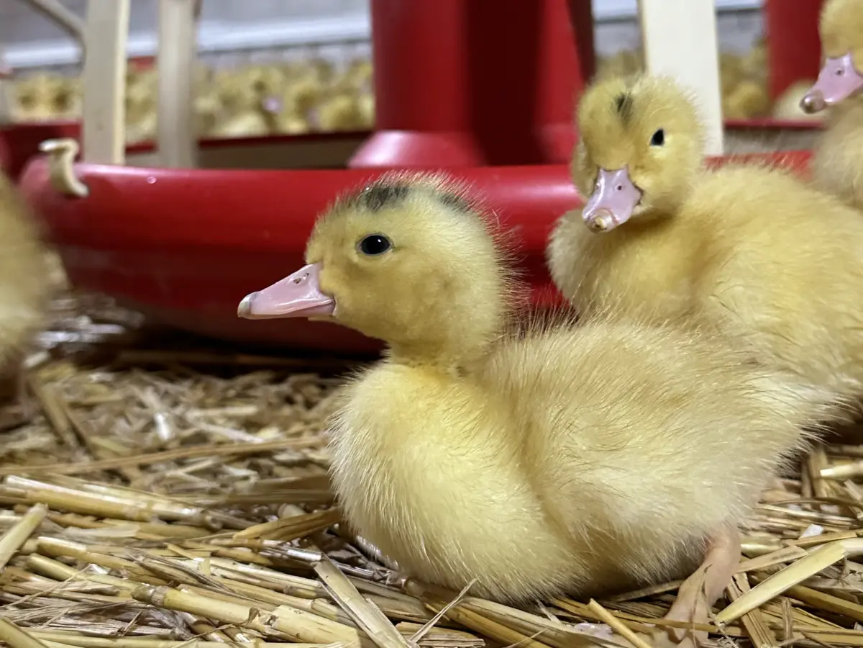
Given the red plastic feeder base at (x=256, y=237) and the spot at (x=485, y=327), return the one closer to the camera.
spot at (x=485, y=327)
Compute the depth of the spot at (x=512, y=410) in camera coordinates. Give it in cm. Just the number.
26.8
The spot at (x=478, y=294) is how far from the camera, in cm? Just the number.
27.5
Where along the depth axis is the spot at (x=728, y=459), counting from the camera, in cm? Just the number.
26.7
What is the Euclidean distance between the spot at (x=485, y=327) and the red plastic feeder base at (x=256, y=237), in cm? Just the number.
14.9
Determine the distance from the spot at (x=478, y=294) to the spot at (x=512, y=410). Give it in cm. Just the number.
2.7
